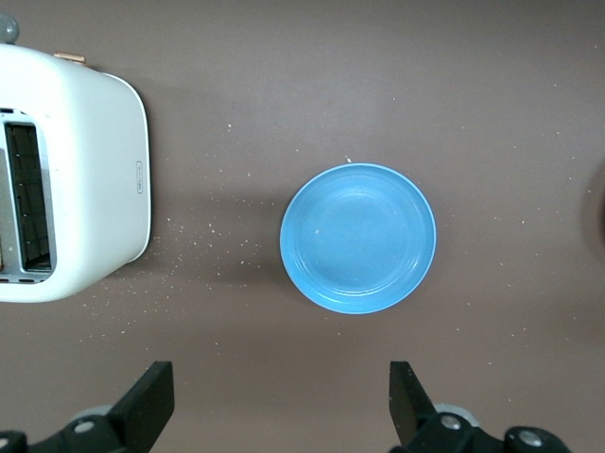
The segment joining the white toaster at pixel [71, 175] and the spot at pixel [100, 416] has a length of 261mm.
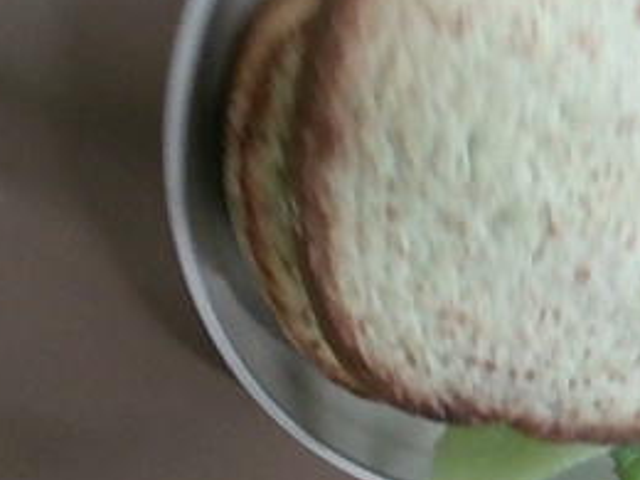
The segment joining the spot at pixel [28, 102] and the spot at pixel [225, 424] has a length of 98mm.
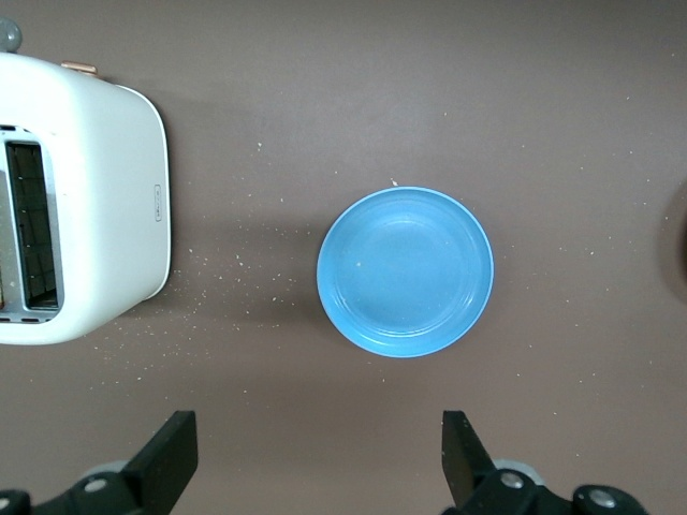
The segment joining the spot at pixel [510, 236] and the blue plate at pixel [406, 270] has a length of 129mm.
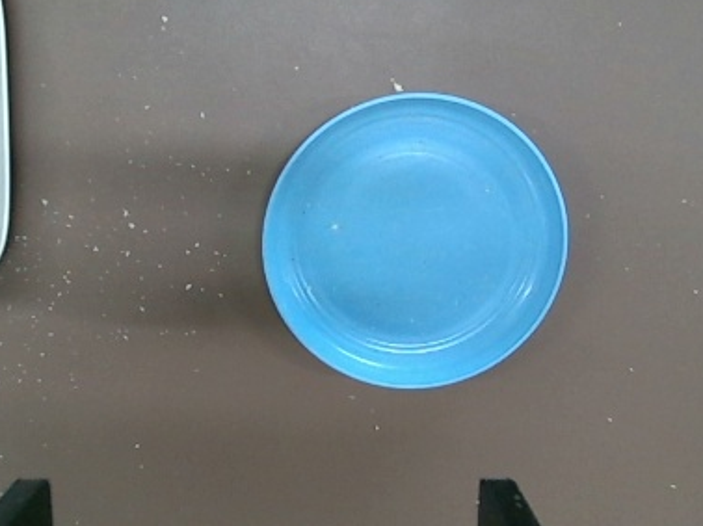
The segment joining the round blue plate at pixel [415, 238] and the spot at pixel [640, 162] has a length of 162mm.
